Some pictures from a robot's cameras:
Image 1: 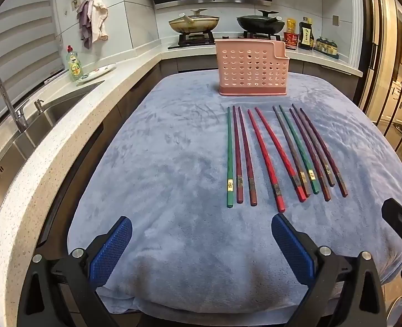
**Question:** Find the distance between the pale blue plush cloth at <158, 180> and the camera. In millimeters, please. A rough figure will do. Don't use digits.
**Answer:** Two hundred thirty-seven millimetres

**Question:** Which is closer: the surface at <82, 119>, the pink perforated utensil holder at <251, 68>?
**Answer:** The surface at <82, 119>

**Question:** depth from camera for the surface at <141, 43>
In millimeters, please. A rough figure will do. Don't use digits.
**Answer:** Seven hundred eighty-eight millimetres

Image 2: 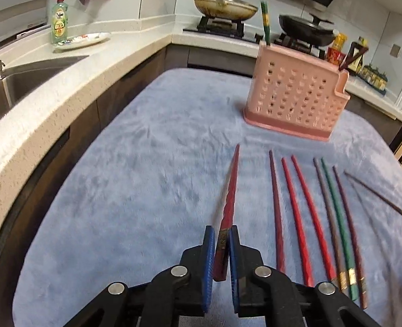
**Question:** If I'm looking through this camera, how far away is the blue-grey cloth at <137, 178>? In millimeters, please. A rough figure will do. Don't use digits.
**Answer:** Two hundred thirty-seven millimetres

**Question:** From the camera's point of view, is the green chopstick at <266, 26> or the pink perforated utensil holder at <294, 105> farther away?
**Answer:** The pink perforated utensil holder

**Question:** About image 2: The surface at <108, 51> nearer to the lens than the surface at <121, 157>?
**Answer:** No

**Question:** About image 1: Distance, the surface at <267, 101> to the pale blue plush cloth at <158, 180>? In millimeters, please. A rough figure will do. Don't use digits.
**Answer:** Three hundred four millimetres

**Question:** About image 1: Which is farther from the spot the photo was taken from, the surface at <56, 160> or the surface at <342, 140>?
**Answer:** The surface at <342, 140>

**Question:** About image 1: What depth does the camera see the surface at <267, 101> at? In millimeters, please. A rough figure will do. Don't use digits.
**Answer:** Three hundred sixty-five millimetres

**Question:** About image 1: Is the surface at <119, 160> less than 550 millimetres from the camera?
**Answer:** Yes

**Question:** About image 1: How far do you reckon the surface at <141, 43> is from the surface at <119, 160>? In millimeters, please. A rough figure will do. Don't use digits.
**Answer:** Nine hundred millimetres

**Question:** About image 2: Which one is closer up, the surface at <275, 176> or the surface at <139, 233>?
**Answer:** The surface at <139, 233>

